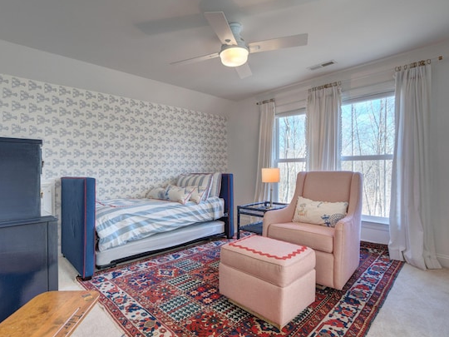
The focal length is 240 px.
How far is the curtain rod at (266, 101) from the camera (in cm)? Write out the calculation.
Endpoints: (256, 103), (274, 100)
Physical span ≈ 35.5 cm
Apparent span = √((274 − 256)² + (103 − 100)²) = 18 px
Distance from the camera = focal length × physical span / apparent span = 240 × 35.5 / 18 = 473.3 cm
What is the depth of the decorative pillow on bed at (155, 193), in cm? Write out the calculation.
Endpoints: (146, 194), (166, 196)
Physical span ≈ 30.8 cm
Apparent span = √((166 − 146)² + (196 − 194)²) = 20 px
Distance from the camera = focal length × physical span / apparent span = 240 × 30.8 / 20 = 369.6 cm
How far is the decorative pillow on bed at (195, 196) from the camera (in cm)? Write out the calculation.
Endpoints: (186, 188), (206, 188)
Physical span ≈ 29.4 cm
Apparent span = 206 − 186 = 20 px
Distance from the camera = focal length × physical span / apparent span = 240 × 29.4 / 20 = 352.8 cm
